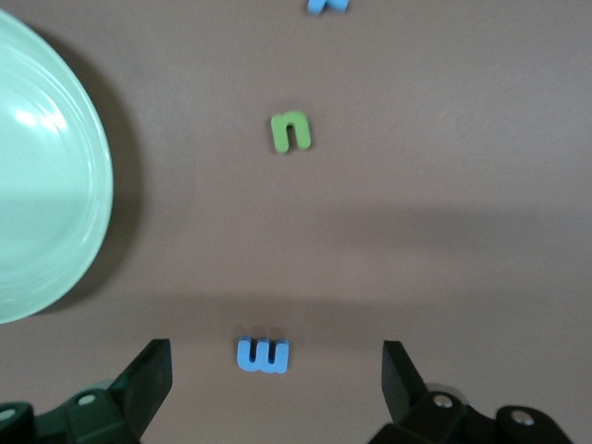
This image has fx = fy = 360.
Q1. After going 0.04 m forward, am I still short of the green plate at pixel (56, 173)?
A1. Yes.

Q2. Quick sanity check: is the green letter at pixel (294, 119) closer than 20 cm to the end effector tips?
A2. Yes.

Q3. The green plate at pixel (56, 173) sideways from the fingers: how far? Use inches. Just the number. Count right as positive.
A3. -5.9

